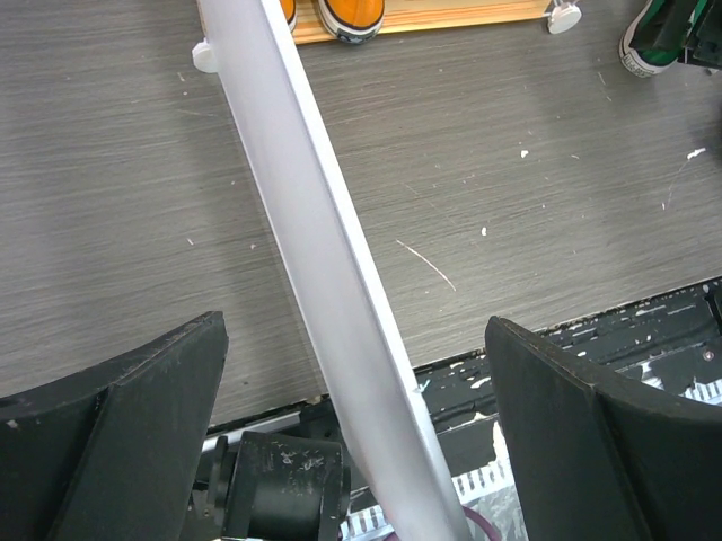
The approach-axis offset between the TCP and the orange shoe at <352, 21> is 14.9 inches.
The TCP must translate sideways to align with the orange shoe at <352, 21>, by 0.3 inches to the left.
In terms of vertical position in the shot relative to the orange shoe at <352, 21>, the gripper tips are further down.
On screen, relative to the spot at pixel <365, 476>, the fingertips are higher.
